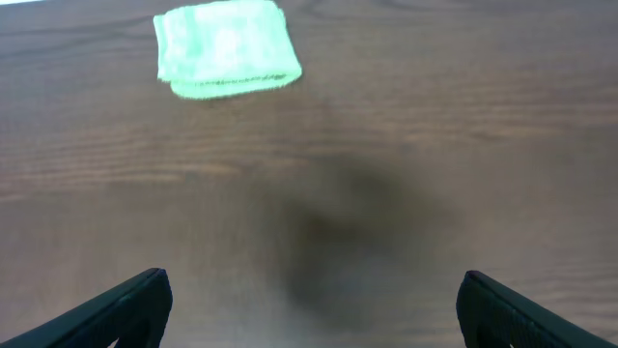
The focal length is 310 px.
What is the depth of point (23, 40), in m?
0.439
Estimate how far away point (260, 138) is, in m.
0.336
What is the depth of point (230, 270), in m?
0.271
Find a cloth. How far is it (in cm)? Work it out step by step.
Position in the image: (226, 49)
Edges: (158, 58), (289, 37)
Size in the image = √((289 − 158)² + (58 − 37)²) = 133 px
Actual size ≈ 14.9 cm
Depth = focal length × actual size / size in the image = 310 × 14.9 / 133 = 34.7 cm
